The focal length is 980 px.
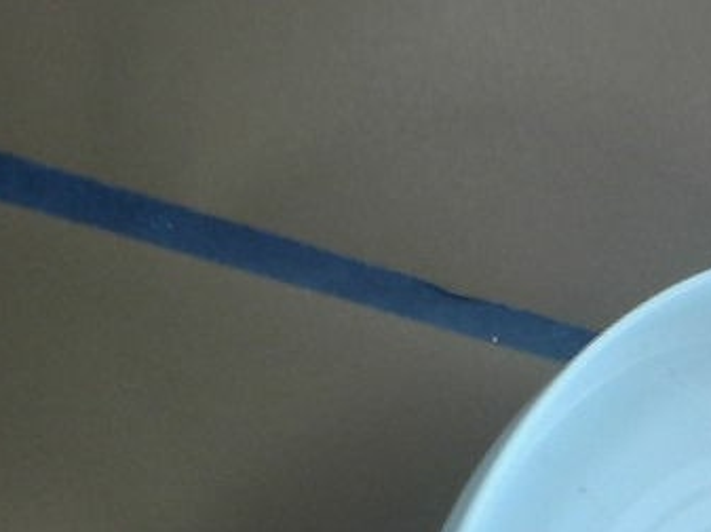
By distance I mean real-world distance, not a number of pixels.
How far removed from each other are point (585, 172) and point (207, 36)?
9.5 cm

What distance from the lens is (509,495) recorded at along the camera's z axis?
17.1 cm

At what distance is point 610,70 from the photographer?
244 mm

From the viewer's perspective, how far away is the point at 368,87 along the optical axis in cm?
22.1

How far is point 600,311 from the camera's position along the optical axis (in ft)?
0.78

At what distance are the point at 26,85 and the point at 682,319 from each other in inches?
5.28

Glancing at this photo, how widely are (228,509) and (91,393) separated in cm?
3.8

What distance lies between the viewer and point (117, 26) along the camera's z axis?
7.97 inches

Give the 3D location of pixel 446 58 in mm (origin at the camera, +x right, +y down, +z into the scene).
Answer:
(21, -48, 228)

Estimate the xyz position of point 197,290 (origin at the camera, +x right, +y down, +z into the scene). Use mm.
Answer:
(-33, 5, 205)

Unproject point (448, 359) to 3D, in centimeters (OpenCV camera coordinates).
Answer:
(2.1, 2.1, 22.4)

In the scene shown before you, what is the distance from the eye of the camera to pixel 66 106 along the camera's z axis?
0.20 metres

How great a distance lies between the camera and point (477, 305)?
0.745ft

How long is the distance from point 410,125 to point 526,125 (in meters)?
0.03

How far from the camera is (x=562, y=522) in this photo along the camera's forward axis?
0.587 feet

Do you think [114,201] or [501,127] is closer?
[114,201]

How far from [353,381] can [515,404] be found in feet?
0.13

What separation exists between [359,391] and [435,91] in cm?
7.1

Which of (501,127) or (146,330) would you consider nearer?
(146,330)

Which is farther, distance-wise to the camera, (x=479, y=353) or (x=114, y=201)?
(x=479, y=353)

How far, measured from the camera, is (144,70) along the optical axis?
204 millimetres
